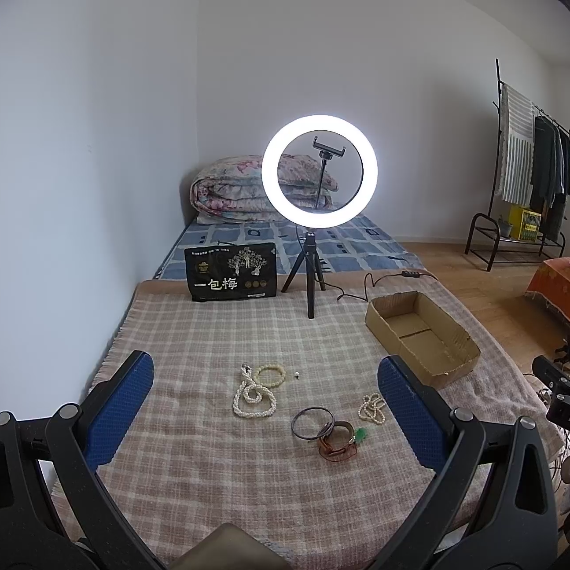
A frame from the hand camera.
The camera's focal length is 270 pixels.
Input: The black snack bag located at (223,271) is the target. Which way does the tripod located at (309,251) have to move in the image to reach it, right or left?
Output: left
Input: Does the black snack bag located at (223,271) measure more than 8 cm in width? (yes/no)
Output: yes
